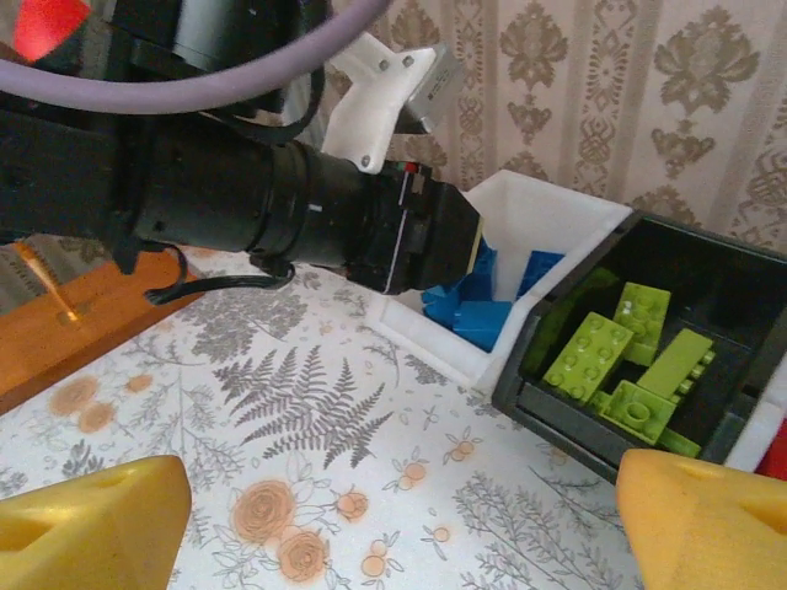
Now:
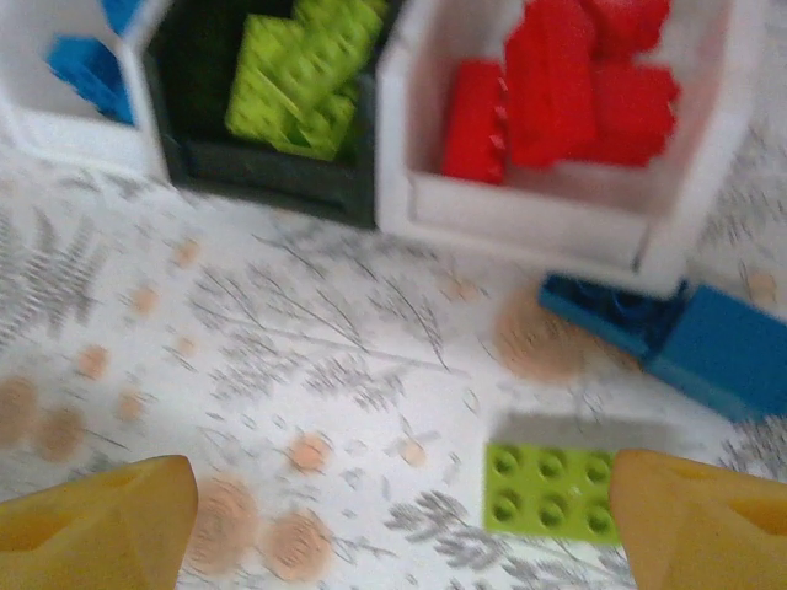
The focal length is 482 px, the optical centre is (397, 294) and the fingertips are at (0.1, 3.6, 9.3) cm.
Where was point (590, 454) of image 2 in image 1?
out of view
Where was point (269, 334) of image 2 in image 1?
[528, 565]
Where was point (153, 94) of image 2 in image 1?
[520, 339]
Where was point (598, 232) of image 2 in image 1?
out of view
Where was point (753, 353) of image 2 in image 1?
out of view
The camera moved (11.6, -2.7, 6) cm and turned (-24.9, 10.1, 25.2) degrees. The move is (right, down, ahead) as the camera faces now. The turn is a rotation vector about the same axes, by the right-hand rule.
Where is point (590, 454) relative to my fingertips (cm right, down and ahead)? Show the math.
In image 1: out of view, so can't triangulate
Depth ≈ 17.3 cm
Right of the camera = (x - centre x) * depth / focal length = (590 - 397) * 17.3 / 482 = 6.9 cm
Down from the camera = (y - centre y) * depth / focal length = (454 - 294) * 17.3 / 482 = 5.7 cm
Offset = (right, down, depth) - fingertips = (6.9, 5.7, 17.3) - (0.1, 3.6, 9.3) = (6.8, 2.1, 8.0) cm
Between the fingers? no
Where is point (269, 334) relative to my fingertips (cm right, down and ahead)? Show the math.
In image 1: (528, 565)
Lens distortion: small
With the camera's turn undone = (528, 565) rotated by (24.9, -10.1, -25.2) degrees = (478, 281)
Parallax in x = 478 - 269 = 209 px
Pixels from centre = 478 - 397 = 81 px
Depth = (focal length * move right - pixels from centre * move ahead) / parallax = (482 * 11.6 - 81 * 6) / 209 = (5591.2 - 486) / 209 = 5105.2 / 209 = 24.4 cm
Right of the camera = (x - centre x) * depth / focal length = (269 - 397) * 24.4 / 482 = -6.5 cm
Down from the camera = (y - centre y) * depth / focal length = (334 - 294) * 24.4 / 482 = 2.0 cm
Offset = (right, down, depth) - fingertips = (-6.5, 2.0, 24.4) - (0.1, 3.6, 9.3) = (-6.6, -1.6, 15.1) cm
Between the fingers? no
